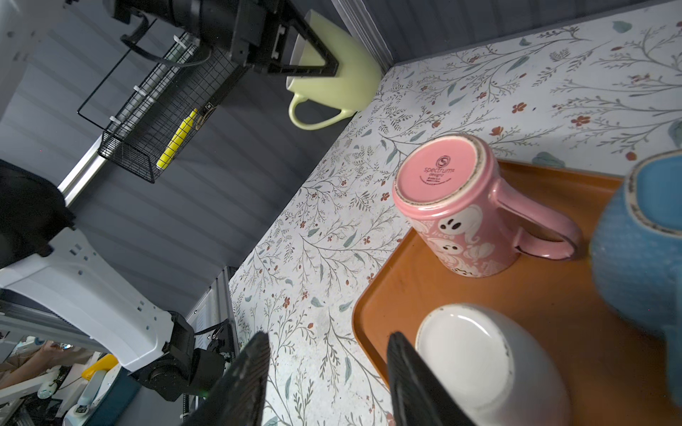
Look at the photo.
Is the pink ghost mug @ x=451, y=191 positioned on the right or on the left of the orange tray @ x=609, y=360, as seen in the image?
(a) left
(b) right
a

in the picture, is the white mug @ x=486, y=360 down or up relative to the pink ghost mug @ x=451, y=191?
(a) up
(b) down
b

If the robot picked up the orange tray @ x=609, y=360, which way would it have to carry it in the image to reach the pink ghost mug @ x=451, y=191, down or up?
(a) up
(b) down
a

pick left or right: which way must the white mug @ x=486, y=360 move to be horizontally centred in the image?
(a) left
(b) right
a

